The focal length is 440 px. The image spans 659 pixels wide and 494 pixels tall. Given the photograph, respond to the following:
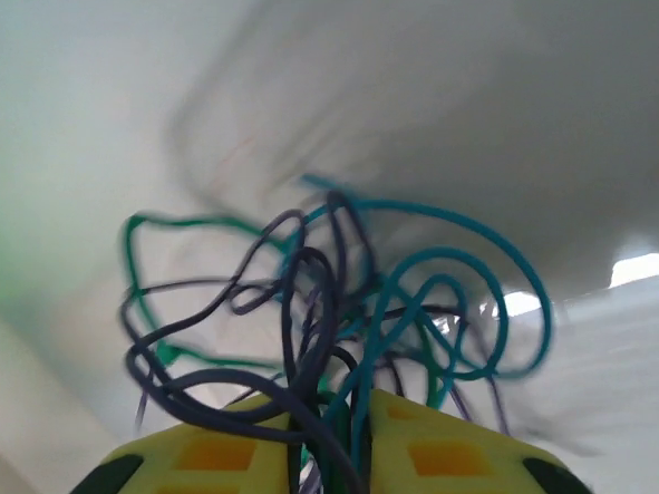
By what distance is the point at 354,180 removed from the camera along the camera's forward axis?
10.2 cm

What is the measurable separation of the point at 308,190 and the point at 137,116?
0.057 m

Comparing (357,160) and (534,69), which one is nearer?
(534,69)

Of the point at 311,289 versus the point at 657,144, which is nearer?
the point at 657,144

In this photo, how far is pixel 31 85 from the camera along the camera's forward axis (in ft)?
0.463

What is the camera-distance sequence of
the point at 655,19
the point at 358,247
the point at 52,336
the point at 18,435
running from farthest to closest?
the point at 18,435 → the point at 52,336 → the point at 358,247 → the point at 655,19

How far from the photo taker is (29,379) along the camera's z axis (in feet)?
1.072

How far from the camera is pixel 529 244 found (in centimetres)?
9.0

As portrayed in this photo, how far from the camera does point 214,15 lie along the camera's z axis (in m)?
0.097

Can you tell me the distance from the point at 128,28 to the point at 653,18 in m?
0.111

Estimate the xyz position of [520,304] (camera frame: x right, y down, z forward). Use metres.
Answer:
(0.042, 0.013, 0.097)

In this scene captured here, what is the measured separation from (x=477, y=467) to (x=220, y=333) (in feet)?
0.382

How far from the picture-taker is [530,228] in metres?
0.088

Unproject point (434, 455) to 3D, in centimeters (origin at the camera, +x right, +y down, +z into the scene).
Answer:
(1.7, 3.4, 7.0)

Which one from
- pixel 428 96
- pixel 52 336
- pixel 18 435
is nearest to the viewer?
pixel 428 96

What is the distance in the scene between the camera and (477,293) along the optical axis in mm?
101

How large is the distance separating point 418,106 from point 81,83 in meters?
0.103

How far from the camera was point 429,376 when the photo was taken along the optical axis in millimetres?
119

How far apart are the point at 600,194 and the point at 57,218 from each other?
189mm

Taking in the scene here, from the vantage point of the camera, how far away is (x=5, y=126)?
0.531 ft

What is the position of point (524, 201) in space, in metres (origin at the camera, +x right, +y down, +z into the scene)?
(0.038, -0.009, 0.086)

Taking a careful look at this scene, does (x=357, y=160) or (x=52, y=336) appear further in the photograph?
(x=52, y=336)
